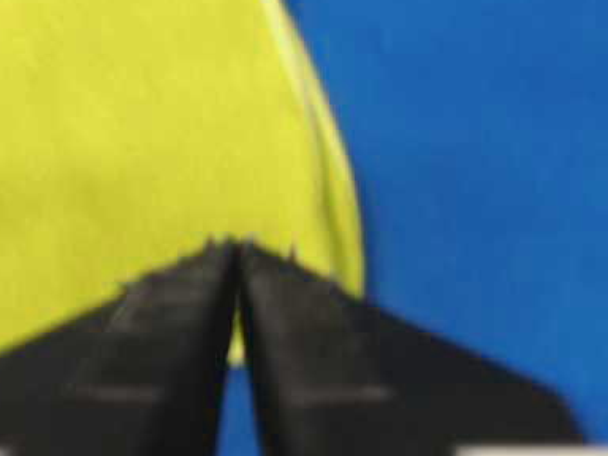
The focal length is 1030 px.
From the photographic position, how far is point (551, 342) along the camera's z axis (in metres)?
0.307

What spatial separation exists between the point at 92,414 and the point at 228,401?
217 millimetres

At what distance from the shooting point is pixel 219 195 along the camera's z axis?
0.320 meters

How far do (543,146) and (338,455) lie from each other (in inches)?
10.41

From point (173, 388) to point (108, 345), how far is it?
12 millimetres

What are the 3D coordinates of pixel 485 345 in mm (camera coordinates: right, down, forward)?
(53, 35, 306)

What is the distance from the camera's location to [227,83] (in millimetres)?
339

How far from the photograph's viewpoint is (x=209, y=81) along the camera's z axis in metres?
0.339

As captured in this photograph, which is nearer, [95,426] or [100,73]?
[95,426]

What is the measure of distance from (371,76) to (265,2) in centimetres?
4.5

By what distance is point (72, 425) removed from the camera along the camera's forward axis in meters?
0.080

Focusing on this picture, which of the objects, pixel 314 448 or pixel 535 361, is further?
pixel 535 361

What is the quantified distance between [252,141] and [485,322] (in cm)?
9.2

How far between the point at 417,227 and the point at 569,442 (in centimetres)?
24.2

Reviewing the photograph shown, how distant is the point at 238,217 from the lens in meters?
0.317

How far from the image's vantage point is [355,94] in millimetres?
344

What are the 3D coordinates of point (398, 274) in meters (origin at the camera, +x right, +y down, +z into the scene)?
(0.029, 0.014, 0.316)

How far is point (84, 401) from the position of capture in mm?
83

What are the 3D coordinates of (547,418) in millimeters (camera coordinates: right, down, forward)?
(20, 15, 84)

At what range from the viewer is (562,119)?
340mm

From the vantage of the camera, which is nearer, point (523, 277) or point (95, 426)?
point (95, 426)
